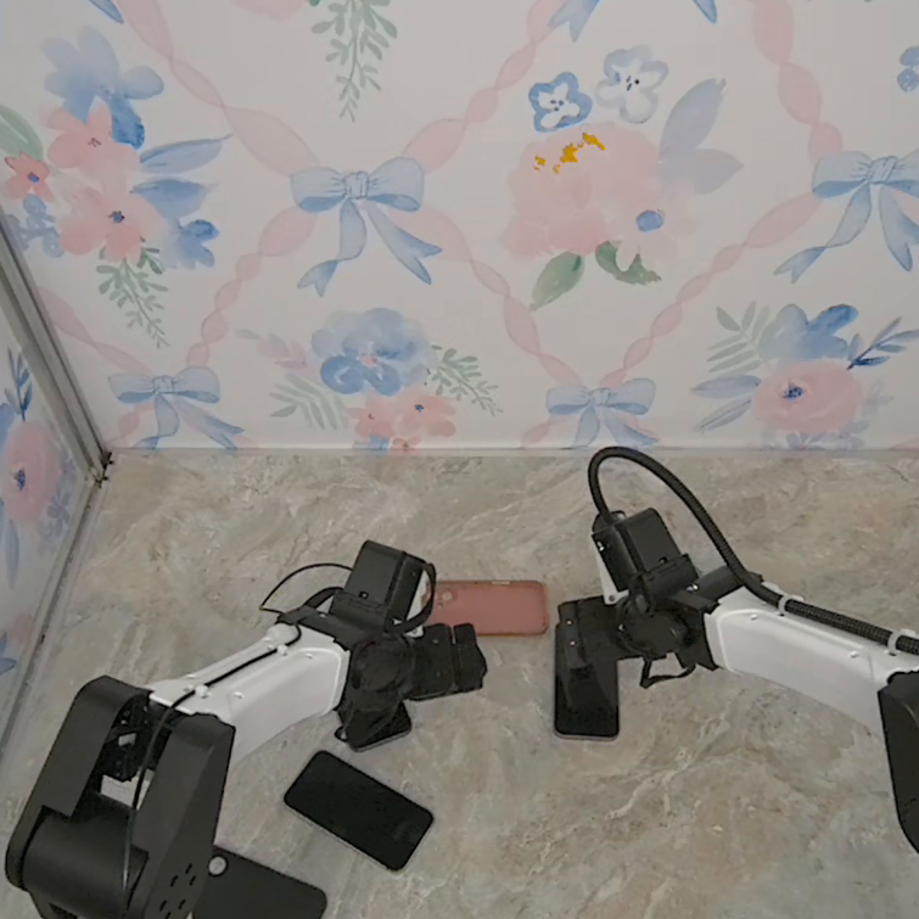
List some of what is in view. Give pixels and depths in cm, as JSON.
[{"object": "black phone case", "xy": [273, 915], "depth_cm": 86.1}]
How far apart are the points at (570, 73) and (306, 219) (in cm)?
32.0
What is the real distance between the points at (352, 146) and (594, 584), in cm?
56.0
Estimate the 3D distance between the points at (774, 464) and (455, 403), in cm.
44.1
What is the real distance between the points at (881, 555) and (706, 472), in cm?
24.3
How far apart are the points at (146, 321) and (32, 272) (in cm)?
13.2
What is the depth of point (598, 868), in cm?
88.6
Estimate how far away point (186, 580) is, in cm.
110.9
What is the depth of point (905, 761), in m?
0.540
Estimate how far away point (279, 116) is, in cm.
92.7
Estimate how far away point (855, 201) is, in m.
0.992
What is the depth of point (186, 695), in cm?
53.4
